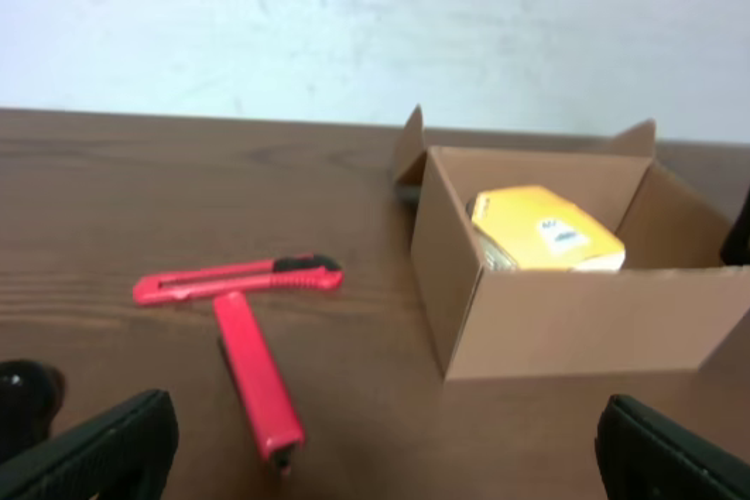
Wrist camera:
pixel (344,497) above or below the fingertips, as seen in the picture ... below
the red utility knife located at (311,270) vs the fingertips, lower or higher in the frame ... higher
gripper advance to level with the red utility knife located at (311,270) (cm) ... 24
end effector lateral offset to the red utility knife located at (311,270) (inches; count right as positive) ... -2
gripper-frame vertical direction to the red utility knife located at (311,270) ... down
